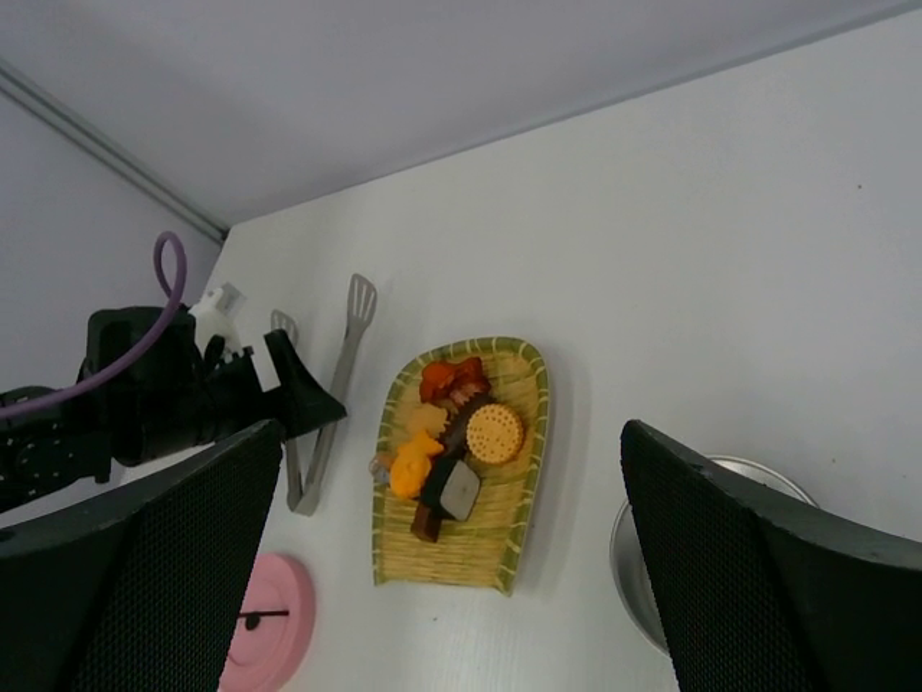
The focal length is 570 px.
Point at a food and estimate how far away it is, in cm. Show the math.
Pixel: (494, 426)
Edge pixels: (495, 404), (495, 463)
Size in pixels = 463 - 404 = 59 px
Actual size ~ 4.7 cm
Depth = focal length * actual size / size in pixels = 570 * 4.7 / 59 = 45.4 cm
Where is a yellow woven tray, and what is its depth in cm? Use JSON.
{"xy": [476, 554], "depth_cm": 42.5}
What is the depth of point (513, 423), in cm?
45.1
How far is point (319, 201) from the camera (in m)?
0.861
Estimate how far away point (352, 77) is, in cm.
67.7
